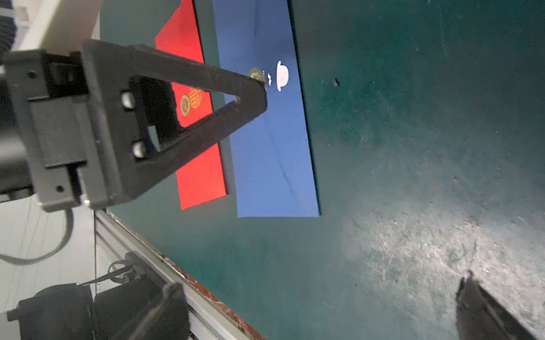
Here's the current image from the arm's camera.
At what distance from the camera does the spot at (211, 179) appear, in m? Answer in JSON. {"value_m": 0.359}
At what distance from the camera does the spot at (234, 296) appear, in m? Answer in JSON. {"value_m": 0.348}
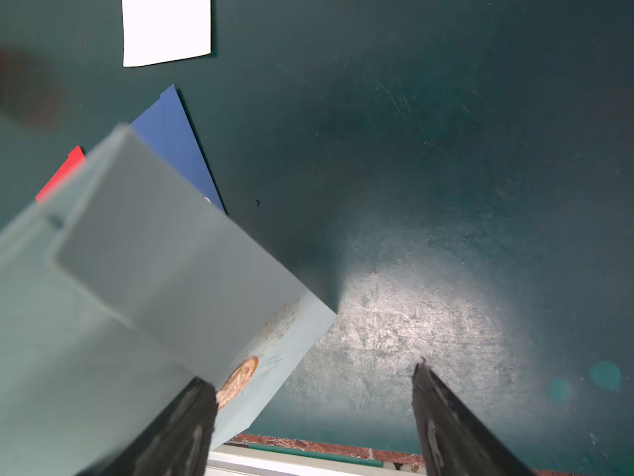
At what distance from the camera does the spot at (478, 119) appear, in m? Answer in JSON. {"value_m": 0.185}
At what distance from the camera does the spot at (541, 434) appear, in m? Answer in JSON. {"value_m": 0.198}
